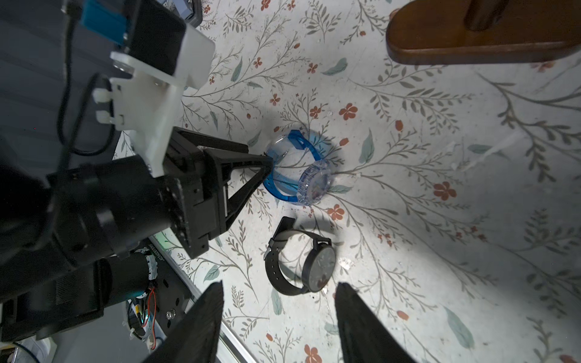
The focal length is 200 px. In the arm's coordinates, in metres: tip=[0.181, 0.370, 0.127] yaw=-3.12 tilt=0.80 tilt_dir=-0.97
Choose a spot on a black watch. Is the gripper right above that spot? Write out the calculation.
Black watch: pixel (318, 267)
Going straight down, the gripper lands at: (342, 255)
Error right in the image ≈ -0.013 m
Error up in the image ≈ -0.006 m
Image right, in the arm's axes = (cos(yaw), sin(yaw)) = (cos(-3.12), sin(-3.12)) = (-1.000, -0.022)
Image up, in the arm's axes = (-sin(yaw), cos(yaw)) = (0.022, -1.000)
Move = error right × image right + error up × image up = -0.013 × (-1.000, -0.022) + (-0.006) × (0.022, -1.000) = (0.013, 0.006) m
Goal = tip + move = (0.181, 0.370) + (0.013, 0.006) = (0.194, 0.376) m
Distance to move = √(0.013² + 0.006²) = 0.014 m
Lined up (within 0.02 m)? 0.014 < 0.02, so yes
